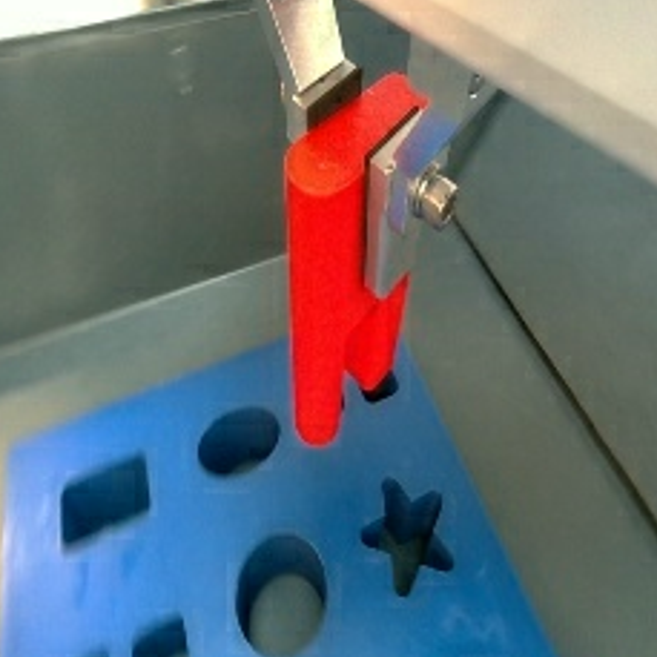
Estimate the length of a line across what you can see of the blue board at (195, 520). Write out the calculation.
Real size ≈ 24.2 cm
Edge pixels: (7, 520), (486, 520)
Size in the image = 486 - 7 = 479 px
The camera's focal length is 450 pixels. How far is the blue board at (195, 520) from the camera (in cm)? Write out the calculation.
Distance from the camera = focal length × real size / size in the image = 450 × 24.2 / 479 = 22.7 cm
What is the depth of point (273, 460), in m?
0.24
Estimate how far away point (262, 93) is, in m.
0.33
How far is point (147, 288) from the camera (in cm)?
35.9
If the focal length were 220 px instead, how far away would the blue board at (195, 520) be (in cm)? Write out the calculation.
Distance from the camera = focal length × real size / size in the image = 220 × 24.2 / 479 = 11.1 cm
